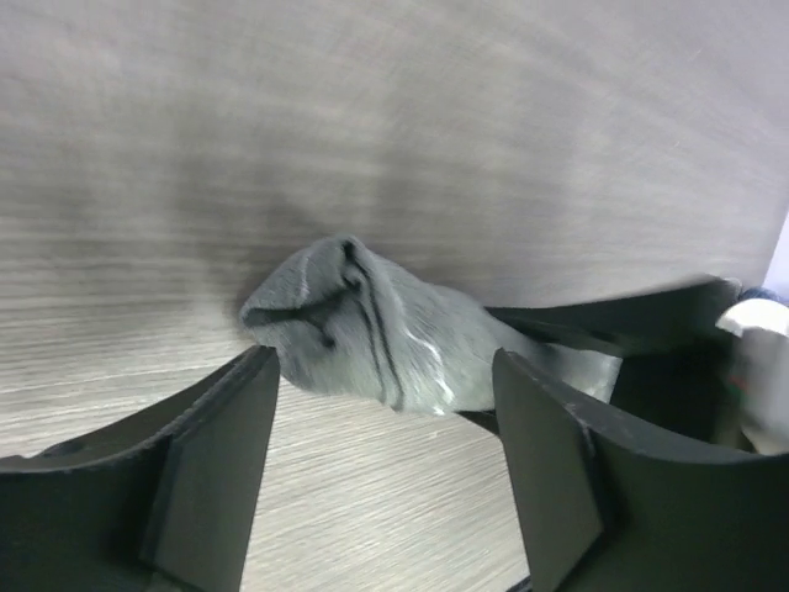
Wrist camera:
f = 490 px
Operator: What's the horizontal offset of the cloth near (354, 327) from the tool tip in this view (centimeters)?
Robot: 1.1 cm to the left
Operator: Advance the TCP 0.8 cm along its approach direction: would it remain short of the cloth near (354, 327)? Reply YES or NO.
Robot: YES
